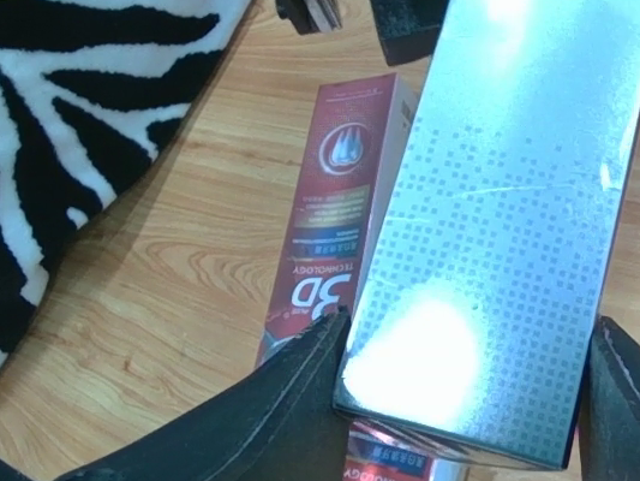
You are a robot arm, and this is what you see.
Question: Camera distance of the spot at pixel (219, 387)?
A) 48.3cm
B) 104.7cm
Answer: A

Question: distance from camera to the spot at pixel (344, 60)?
A) 107.5cm
B) 55.5cm
Answer: B

Question: which one closer to camera, the spot at pixel (303, 441) or the spot at pixel (123, 249)?
A) the spot at pixel (123, 249)
B) the spot at pixel (303, 441)
Answer: B

Question: Is the gap between the camera and the spot at pixel (279, 46) smaller than 30cm?
A) No
B) Yes
Answer: A

Question: How far does the spot at pixel (263, 143) lie from the point of view of this shot?
A) 56.0cm
B) 106.6cm
Answer: A

Question: Tell me the distance from the viewpoint to the spot at pixel (102, 81).
A) 55.8cm
B) 83.6cm
Answer: A

